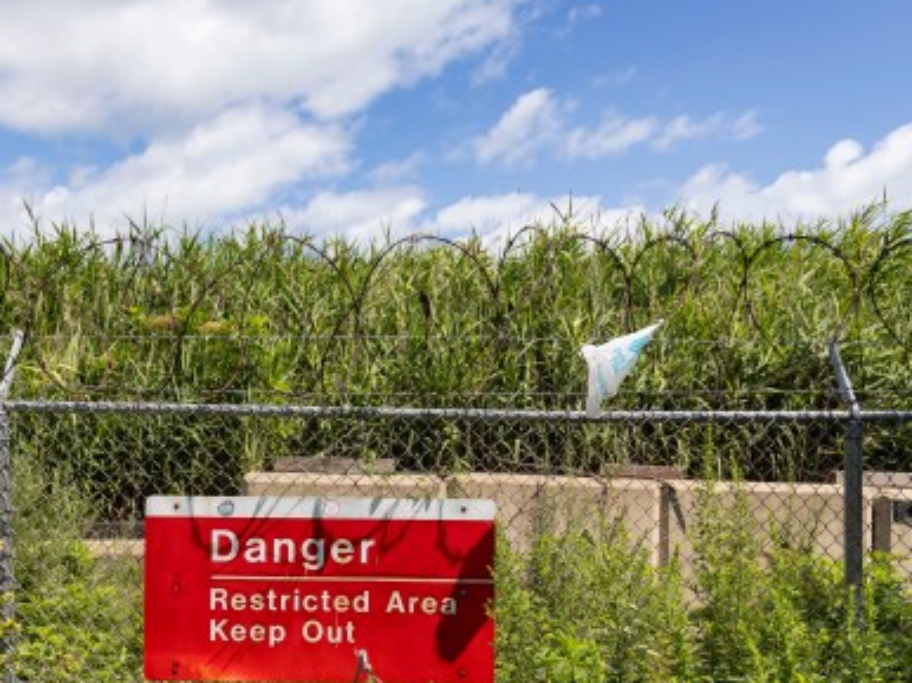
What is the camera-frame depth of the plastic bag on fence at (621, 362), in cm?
356.2
